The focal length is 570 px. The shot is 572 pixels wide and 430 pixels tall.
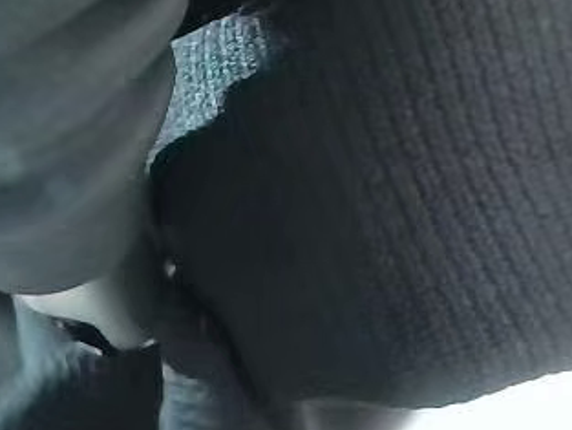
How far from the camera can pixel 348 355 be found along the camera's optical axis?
0.248 feet

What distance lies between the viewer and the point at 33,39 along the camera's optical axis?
4.8 centimetres

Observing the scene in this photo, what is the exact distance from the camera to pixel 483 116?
69mm

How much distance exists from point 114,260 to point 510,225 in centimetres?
4.7

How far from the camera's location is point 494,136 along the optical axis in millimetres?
70

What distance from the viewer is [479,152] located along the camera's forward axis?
0.070 m

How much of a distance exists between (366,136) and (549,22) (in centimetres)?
2.2

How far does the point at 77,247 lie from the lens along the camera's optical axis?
6.4cm

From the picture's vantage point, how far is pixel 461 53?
6.9 cm

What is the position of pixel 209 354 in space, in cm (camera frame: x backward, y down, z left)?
(-7.9, 1.9, 1.1)

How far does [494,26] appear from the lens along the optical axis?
0.228 ft

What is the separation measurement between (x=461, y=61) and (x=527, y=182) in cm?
1.6

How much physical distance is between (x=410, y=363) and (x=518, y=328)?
1.3 cm

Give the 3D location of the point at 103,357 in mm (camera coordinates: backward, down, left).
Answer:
(-89, 23, 29)

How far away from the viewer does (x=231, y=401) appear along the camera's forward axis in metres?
0.078

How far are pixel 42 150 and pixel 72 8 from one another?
13 millimetres

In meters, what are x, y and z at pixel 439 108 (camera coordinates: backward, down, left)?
(-0.070, -0.012, -0.017)
